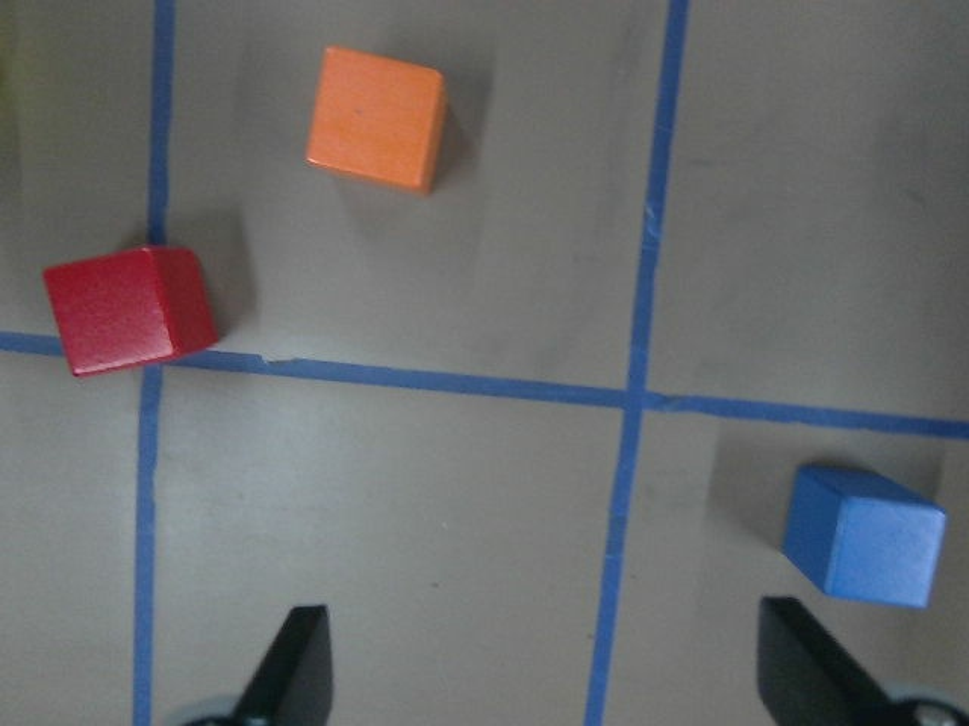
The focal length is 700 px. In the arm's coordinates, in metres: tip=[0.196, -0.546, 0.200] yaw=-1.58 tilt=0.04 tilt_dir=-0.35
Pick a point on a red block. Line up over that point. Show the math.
Red block: at (129, 309)
Spot straight below the gripper: (506, 445)
Gap right in the image ≈ -0.164 m
Gap up in the image ≈ 0.072 m
Image right, in the arm's axes = (cos(yaw), sin(yaw)) = (cos(-1.58), sin(-1.58)) = (-0.009, -1.000)
Image up, in the arm's axes = (-sin(yaw), cos(yaw)) = (1.000, -0.009)
Move = gap right × image right + gap up × image up = -0.164 × (-0.009, -1.000) + 0.072 × (1.000, -0.009) = (0.073, 0.163) m
New position = tip + move = (0.196, -0.546) + (0.073, 0.163) = (0.269, -0.383) m
Distance to move = √(0.073² + 0.163²) = 0.179 m
Already lined up (within 0.02 m)? 0.179 ≥ 0.02, so no
